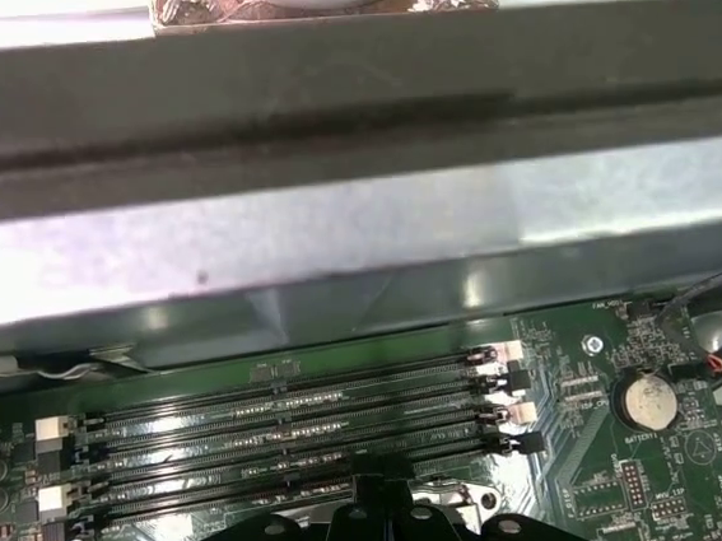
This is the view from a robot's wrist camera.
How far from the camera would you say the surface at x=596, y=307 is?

20 cm

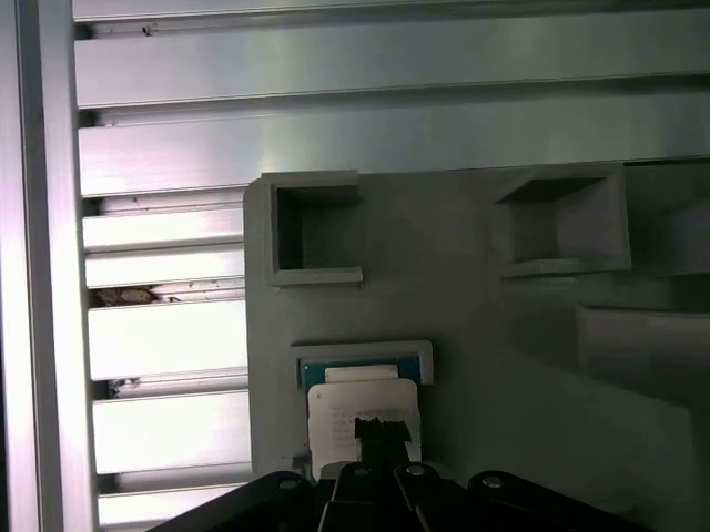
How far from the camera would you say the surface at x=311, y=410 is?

17 cm

